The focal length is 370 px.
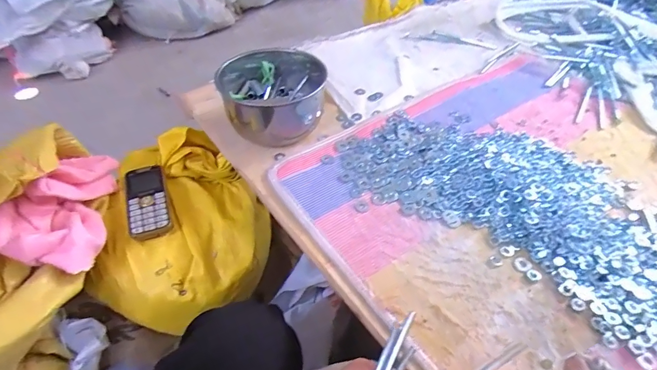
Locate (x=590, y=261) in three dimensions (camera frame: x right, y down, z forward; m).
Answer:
(0.296, 0.086, 0.424)

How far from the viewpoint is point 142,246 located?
1.721 ft

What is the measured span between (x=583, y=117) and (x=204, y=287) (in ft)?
2.229

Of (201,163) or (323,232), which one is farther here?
(201,163)

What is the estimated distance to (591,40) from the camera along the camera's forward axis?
82.6 cm

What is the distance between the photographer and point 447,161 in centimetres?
53.3

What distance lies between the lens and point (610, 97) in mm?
685

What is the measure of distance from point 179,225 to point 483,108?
0.544 metres

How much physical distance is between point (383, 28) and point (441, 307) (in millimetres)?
697

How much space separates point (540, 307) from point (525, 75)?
0.518m

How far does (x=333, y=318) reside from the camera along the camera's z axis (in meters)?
0.642

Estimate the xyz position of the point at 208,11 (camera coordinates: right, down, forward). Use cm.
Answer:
(-53.2, -76.9, 165.6)

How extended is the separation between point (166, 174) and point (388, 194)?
349 mm

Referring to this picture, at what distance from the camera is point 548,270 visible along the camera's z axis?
1.408 ft

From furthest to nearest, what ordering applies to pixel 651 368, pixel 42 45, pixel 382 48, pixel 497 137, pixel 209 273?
pixel 42 45
pixel 382 48
pixel 497 137
pixel 209 273
pixel 651 368

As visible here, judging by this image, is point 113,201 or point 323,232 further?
point 113,201

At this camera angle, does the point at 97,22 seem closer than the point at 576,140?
No

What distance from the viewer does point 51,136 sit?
0.480 meters

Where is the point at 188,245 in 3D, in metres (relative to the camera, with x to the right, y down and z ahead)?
(-0.200, 0.086, 0.532)

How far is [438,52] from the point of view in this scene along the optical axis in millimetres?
828

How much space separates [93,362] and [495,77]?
83.5 centimetres

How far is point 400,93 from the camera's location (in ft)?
2.248

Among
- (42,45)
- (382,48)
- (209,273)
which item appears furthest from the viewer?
(42,45)
